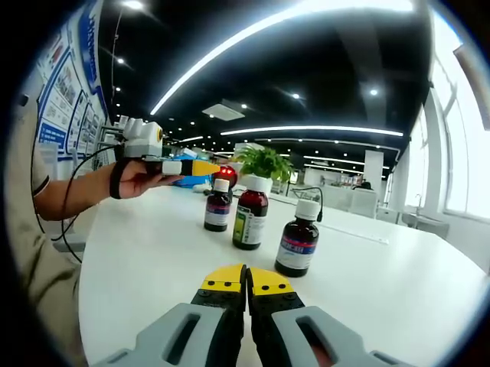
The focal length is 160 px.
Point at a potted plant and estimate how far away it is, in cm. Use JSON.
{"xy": [264, 164], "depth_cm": 95.9}
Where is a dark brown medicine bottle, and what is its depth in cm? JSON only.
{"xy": [300, 235], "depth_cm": 18.0}
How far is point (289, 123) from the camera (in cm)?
429.5
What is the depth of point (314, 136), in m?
4.627
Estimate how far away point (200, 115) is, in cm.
477.6
